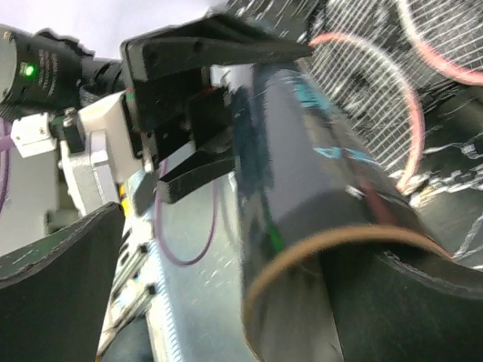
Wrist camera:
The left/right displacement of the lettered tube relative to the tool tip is 0.029 m to the right.
